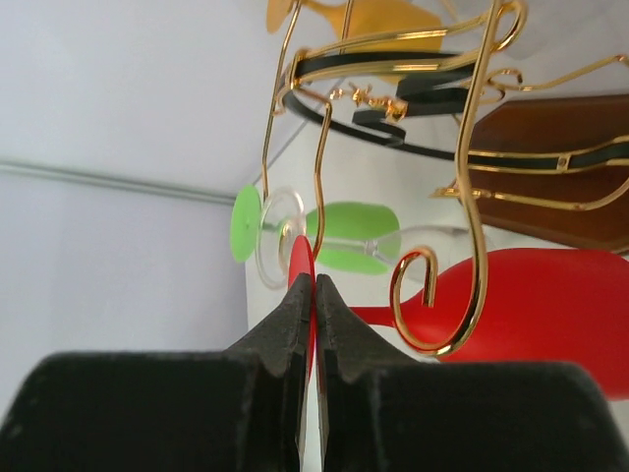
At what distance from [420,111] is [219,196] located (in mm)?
952

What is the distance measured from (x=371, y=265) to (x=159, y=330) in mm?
703

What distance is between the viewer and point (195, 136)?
876mm

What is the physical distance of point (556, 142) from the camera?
1.214 feet

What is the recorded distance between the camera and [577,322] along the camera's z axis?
165mm

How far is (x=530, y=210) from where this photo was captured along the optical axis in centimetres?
38.6

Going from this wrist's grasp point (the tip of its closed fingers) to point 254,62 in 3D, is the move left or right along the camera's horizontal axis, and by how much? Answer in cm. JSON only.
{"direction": "left", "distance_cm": 11.5}

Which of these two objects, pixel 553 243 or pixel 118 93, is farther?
pixel 118 93

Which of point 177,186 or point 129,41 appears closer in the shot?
point 129,41

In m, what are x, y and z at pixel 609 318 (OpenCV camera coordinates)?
(0.127, 0.036, 0.165)

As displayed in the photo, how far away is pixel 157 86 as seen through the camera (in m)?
0.727

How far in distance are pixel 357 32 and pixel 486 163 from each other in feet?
0.630

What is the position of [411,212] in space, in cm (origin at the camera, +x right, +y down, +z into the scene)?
(13.3, -3.3, 54.6)

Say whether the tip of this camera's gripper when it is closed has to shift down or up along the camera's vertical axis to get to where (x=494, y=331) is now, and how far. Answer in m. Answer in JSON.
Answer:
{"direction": "down", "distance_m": 0.025}

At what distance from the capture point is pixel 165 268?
1001 mm

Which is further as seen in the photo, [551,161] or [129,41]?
[129,41]

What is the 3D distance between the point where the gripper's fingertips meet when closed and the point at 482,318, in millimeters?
81

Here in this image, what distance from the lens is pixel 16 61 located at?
64.0 cm

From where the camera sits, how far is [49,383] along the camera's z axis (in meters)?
0.033

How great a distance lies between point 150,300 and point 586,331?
961 mm

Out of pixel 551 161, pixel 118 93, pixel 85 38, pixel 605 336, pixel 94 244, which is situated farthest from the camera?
pixel 94 244

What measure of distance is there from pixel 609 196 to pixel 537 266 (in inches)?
8.29

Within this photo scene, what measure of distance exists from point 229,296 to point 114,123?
0.518 m

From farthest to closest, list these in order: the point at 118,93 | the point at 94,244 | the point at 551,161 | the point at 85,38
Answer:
the point at 94,244, the point at 118,93, the point at 85,38, the point at 551,161

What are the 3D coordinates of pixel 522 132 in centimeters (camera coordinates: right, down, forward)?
(21.6, -10.9, 40.2)

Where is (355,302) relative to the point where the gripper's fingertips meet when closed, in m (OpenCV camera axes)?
(0.064, 0.092, 0.482)

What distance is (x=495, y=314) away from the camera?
171 millimetres
